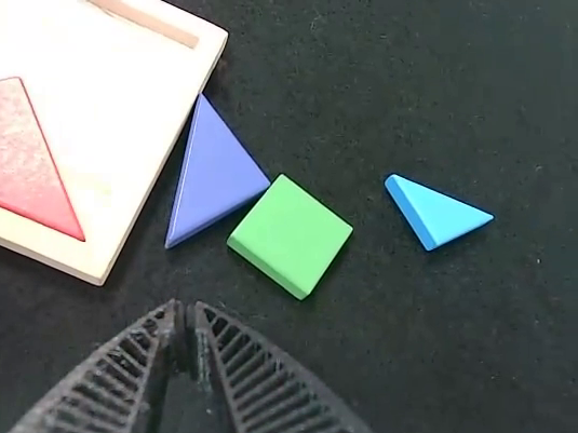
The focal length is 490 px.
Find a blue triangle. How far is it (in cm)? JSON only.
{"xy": [222, 178], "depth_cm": 18.4}
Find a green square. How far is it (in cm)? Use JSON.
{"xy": [289, 237], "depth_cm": 18.0}
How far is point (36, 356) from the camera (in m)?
0.155
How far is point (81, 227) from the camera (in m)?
0.169
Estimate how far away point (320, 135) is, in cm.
21.0
